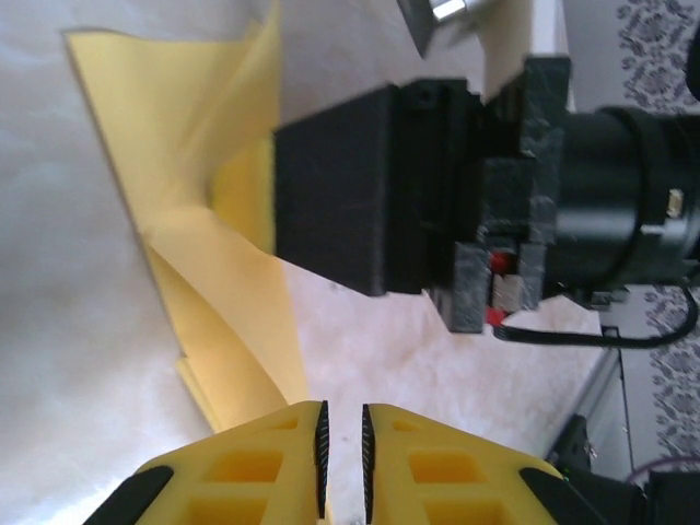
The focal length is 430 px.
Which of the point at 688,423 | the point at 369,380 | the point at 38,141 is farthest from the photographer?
the point at 688,423

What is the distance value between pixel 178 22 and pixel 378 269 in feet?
0.368

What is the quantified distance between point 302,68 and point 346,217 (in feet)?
0.337

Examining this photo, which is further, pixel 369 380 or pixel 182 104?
pixel 369 380

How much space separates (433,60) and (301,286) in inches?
7.06

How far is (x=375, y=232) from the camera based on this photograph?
0.393 ft

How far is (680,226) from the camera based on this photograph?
117 millimetres

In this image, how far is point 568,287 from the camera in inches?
5.38

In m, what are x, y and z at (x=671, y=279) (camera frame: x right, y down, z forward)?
(0.100, 0.004, 0.129)

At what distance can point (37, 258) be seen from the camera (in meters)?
0.116

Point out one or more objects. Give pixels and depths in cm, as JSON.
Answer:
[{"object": "paper", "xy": [186, 142], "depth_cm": 14.9}]

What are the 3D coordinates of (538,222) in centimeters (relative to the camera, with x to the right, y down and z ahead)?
(4.5, -1.0, 9.9)

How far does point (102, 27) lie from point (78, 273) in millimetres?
76

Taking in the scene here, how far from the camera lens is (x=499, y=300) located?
0.108m

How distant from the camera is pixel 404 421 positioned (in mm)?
80

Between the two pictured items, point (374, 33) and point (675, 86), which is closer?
point (374, 33)

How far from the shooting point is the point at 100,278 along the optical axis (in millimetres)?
127

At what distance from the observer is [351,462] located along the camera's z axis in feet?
0.660
